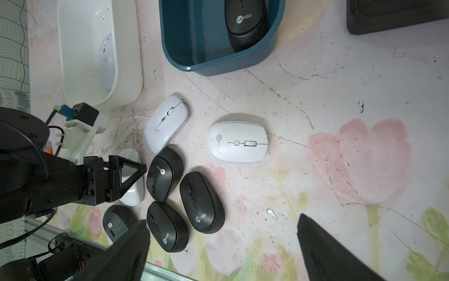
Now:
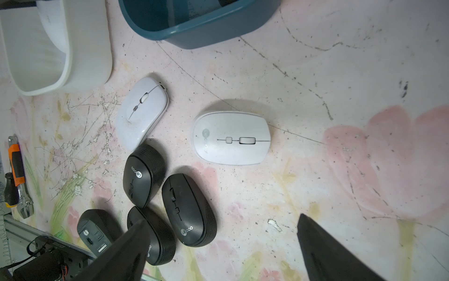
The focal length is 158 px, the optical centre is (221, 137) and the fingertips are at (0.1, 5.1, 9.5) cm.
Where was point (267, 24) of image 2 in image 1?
[265, 60]
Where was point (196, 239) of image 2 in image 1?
[207, 226]
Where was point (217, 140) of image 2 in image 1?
[227, 143]
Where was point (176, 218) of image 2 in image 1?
[192, 207]
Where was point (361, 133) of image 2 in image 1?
[334, 138]
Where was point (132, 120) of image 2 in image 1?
[160, 128]
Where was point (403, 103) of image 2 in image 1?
[362, 117]
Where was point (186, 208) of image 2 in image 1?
[201, 198]
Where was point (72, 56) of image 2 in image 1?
[118, 80]
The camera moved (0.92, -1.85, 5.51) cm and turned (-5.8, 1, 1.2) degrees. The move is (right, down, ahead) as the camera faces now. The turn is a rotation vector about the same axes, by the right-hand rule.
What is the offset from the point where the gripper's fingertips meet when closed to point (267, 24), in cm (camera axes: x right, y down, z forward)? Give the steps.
Match in image 1: (265, 60)
Lens distortion: small
Corrected for the turn = (265, 60) rotated by (5.8, -1, -1.2) degrees = (263, 39)
Disparity in y = 39 − 24 = 15 px
Pixels from centre = 39 − 137 = -98 px
Depth = (focal length × move down − pixels from centre × move ahead) / disparity = (158 × (-1.85) − (-98) × 5.51) / 15 = (-292.3 − (-539.98)) / 15 = 247.68 / 15 = 16.5 cm
Right of the camera ≈ 4.8 cm
Down from the camera ≈ -11.1 cm
Offset = (right, down, depth) − fingertips = (4.8, -11.1, 16.5) − (0.1, 5.1, 9.5) = (4.7, -16.2, 7.0) cm
If I closed now, would that point be between the fingertips? no
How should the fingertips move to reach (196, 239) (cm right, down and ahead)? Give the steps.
Match in image 1: (207, 226)
Lens distortion: small
Corrected for the turn = (207, 226) rotated by (5.8, -1, -1.2) degrees = (207, 206)
Disparity in y = 206 − 239 = -33 px
Pixels from centre = 206 − 137 = 69 px
Depth = (focal length × move down − pixels from centre × move ahead) / disparity = (158 × (-1.85) − 69 × 5.51) / (-33) = (-292.3 − 380.19) / (-33) = -672.49 / (-33) = 20.4 cm
Right of the camera ≈ -3.4 cm
Down from the camera ≈ 12.3 cm
Offset = (right, down, depth) − fingertips = (-3.4, 12.3, 20.4) − (0.1, 5.1, 9.5) = (-3.5, 7.2, 10.9) cm
If I closed now, would that point be between the fingertips? no
